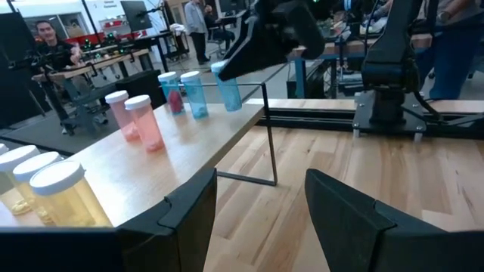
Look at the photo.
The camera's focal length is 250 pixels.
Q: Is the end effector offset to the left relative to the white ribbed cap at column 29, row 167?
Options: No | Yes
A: No
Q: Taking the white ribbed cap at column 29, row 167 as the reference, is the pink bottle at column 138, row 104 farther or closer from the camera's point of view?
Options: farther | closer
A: farther
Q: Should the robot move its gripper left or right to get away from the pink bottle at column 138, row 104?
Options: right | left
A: right
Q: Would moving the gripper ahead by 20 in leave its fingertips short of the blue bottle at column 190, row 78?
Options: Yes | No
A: No
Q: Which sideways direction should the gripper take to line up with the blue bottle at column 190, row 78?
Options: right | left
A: left
